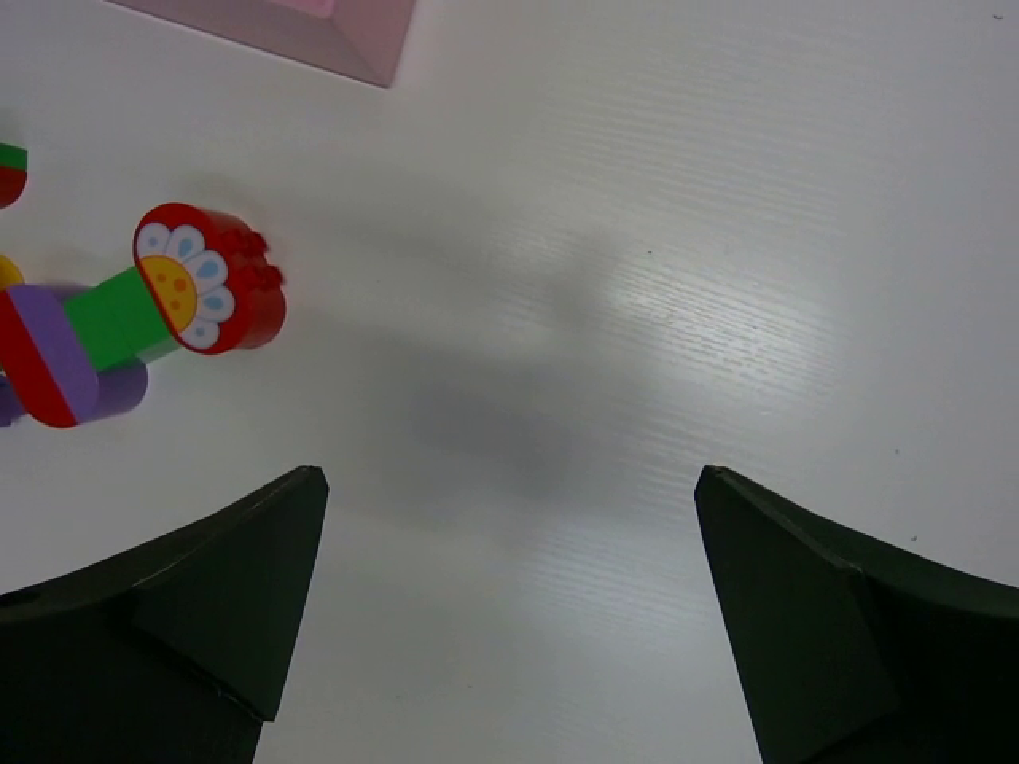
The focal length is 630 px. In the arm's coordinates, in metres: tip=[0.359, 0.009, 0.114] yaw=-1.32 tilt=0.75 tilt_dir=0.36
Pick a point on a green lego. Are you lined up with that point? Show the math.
Green lego: pixel (115, 317)
Spot straight below the gripper: (541, 406)
Offset right in the image ≈ -0.174 m
Offset up in the image ≈ 0.039 m
Image right, in the arm's axes = (cos(yaw), sin(yaw)) = (cos(-1.32), sin(-1.32)) = (0.248, -0.969)
Image up, in the arm's axes = (-sin(yaw), cos(yaw)) = (0.969, 0.248)
Move = offset right × image right + offset up × image up = -0.174 × (0.248, -0.969) + 0.039 × (0.969, 0.248) = (-0.005, 0.178) m
New position = tip + move = (0.359, 0.009) + (-0.005, 0.178) = (0.354, 0.187) m
Length of the move = √((-0.005)² + 0.178²) = 0.178 m
Lined up (within 0.02 m)? 0.178 ≥ 0.02, so no
